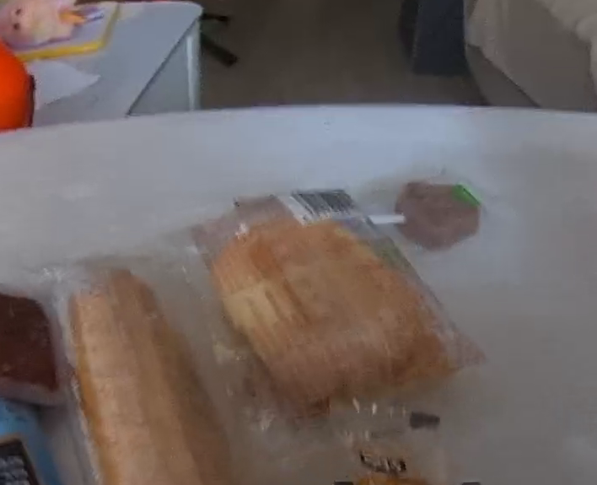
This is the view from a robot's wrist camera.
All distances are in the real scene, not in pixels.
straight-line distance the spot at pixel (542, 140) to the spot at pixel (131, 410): 29.1 cm
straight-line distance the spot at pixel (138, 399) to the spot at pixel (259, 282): 5.5 cm
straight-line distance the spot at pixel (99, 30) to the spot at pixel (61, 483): 85.4 cm
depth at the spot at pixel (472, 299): 23.7 cm
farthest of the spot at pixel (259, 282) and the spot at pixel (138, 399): the spot at pixel (259, 282)
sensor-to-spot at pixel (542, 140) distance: 35.2 cm
